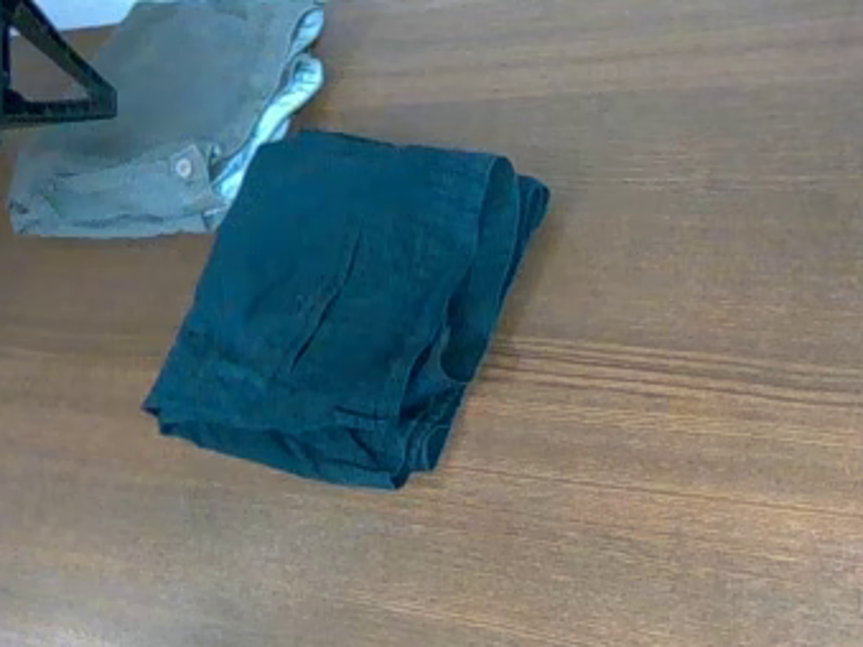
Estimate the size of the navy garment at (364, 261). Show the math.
True size ≈ 26.1 cm
Endpoints: (276, 467), (413, 149)
Size in the image = √((413 - 276)² + (467 - 149)²) = 346 px
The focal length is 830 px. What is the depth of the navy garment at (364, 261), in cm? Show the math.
Distance = focal length × true size / size in the image = 830 × 26.1 / 346 = 62.6 cm
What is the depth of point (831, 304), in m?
0.55
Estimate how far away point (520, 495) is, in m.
0.55
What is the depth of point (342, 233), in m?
0.65
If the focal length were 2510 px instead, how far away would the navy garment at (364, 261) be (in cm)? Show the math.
Distance = focal length × true size / size in the image = 2510 × 26.1 / 346 = 189.3 cm
